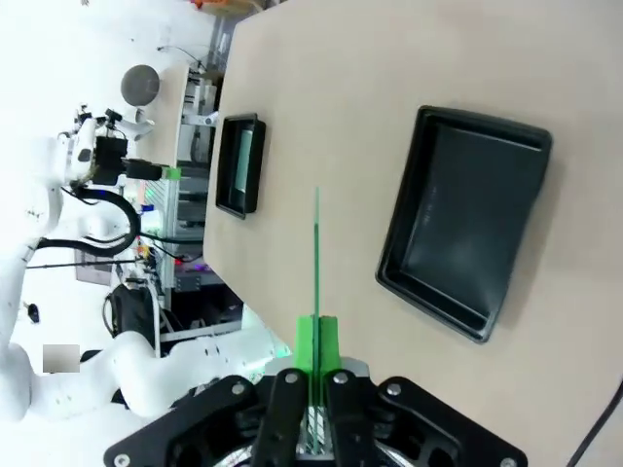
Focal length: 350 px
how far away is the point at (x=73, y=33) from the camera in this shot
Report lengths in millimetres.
2068 millimeters
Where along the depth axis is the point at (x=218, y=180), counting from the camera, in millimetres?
693 millimeters
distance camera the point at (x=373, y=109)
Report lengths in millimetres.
403 millimeters
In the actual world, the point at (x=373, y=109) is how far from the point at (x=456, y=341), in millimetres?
286 millimeters
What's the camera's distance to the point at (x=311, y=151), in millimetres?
501 millimeters
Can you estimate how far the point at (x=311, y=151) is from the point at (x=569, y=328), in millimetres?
405 millimeters
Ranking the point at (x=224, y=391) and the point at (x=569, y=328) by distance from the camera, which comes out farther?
The point at (x=569, y=328)
